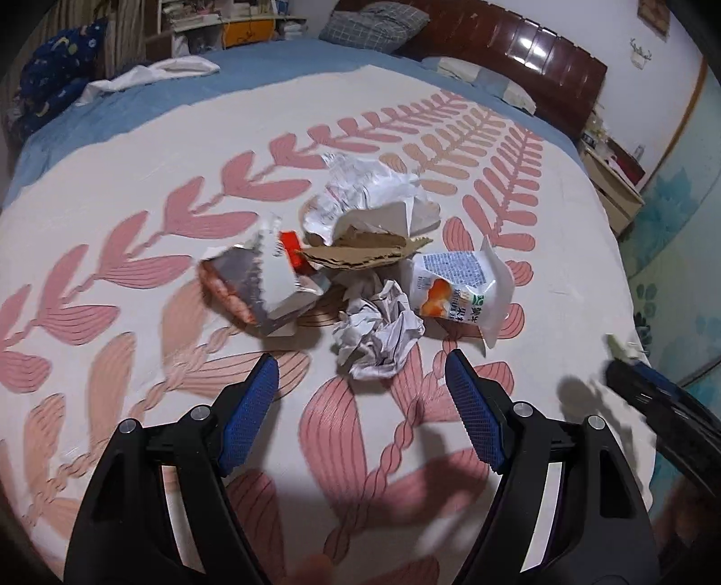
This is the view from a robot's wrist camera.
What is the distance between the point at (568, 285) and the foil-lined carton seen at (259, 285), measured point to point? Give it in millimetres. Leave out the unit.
305

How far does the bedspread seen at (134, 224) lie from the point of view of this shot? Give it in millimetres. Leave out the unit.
183

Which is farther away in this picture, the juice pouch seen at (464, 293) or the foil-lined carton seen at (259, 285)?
juice pouch

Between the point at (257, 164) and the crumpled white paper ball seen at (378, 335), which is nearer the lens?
crumpled white paper ball seen at (378, 335)

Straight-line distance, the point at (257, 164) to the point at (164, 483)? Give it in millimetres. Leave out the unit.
299

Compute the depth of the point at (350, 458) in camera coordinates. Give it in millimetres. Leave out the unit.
119

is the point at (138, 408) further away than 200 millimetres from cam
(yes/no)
no

